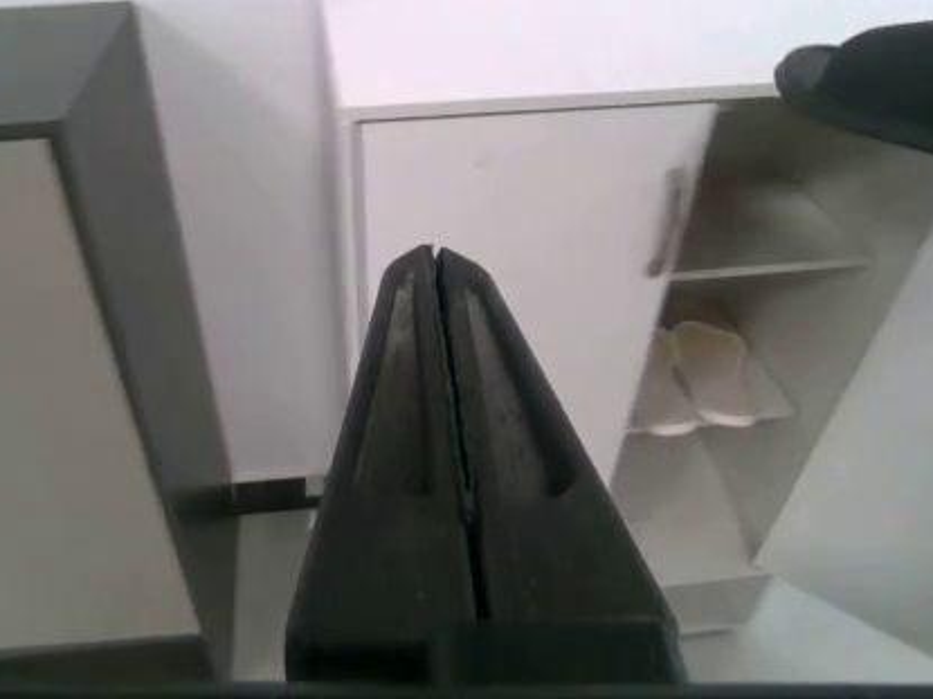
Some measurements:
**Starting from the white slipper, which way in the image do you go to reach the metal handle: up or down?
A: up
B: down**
A

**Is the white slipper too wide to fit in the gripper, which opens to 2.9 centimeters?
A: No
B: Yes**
B

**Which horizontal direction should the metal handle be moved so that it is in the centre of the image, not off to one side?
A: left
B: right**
A

